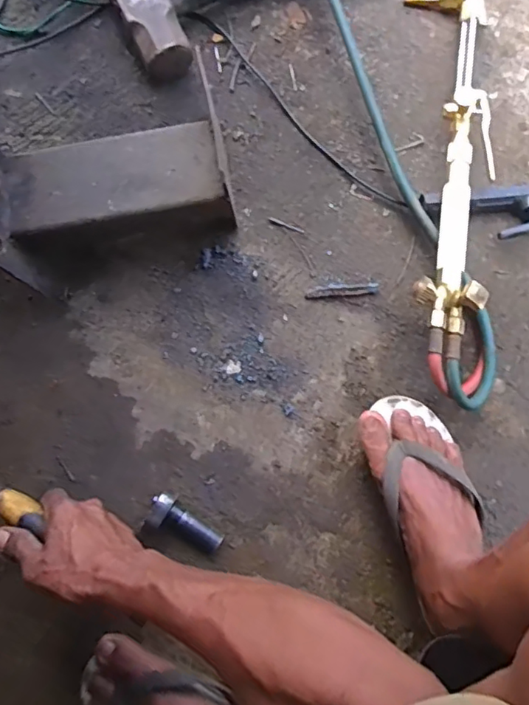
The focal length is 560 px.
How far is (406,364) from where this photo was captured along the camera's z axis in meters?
0.620

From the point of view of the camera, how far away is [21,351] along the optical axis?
645mm

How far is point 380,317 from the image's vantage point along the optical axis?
0.626m

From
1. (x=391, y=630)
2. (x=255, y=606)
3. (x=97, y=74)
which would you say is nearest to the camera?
(x=255, y=606)

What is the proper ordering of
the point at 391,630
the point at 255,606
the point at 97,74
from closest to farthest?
1. the point at 255,606
2. the point at 391,630
3. the point at 97,74

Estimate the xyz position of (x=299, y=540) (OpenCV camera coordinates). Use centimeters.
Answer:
(3.8, 19.5, 60.9)

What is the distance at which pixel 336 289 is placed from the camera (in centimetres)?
62.8

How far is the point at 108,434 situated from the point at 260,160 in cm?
36.5

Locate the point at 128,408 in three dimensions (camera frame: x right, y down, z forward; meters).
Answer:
(-0.150, 0.060, 0.633)

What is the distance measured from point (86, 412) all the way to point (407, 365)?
361 millimetres

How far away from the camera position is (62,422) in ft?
2.099

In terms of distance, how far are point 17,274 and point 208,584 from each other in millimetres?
351

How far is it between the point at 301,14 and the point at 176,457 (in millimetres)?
570

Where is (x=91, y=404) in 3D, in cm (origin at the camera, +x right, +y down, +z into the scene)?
(-19.2, 5.5, 63.7)

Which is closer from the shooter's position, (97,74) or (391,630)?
(391,630)

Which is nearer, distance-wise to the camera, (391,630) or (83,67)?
(391,630)

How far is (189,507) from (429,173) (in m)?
0.471

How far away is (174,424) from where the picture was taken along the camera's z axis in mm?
629

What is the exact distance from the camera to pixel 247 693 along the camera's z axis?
14.36 inches

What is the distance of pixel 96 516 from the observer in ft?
1.664

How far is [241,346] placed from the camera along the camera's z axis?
63.5 cm

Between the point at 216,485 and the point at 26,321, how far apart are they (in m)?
0.284
